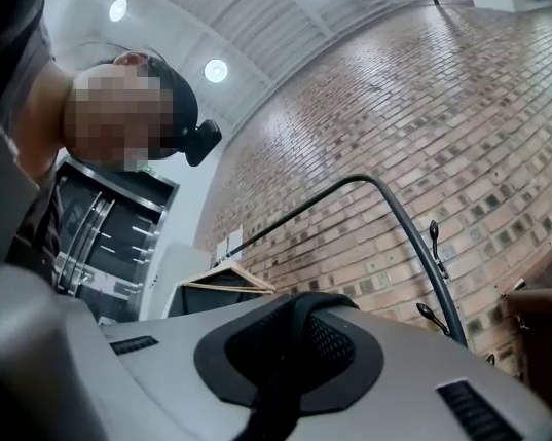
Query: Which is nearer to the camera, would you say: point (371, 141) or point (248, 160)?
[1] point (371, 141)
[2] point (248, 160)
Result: 1
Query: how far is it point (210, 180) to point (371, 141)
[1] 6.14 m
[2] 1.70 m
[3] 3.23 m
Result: 3
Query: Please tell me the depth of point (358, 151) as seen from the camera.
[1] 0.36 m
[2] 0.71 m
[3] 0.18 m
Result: 2
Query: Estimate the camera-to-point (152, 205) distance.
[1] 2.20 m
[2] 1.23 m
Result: 1
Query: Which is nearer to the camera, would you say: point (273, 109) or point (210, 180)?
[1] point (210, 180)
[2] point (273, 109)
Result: 2
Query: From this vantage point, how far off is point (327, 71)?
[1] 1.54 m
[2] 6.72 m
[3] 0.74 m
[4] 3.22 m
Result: 1
